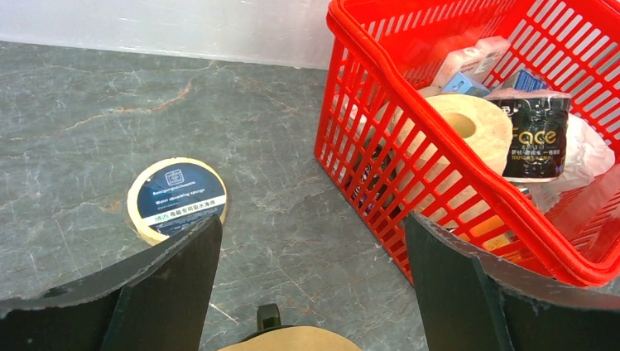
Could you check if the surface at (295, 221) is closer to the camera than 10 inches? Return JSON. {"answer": false}
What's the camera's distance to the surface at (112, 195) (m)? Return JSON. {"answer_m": 0.43}
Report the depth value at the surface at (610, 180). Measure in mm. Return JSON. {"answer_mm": 428}
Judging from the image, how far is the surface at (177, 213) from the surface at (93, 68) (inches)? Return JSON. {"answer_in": 11}
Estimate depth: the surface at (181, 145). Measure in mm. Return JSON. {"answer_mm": 490}
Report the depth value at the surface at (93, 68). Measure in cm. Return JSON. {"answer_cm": 52}
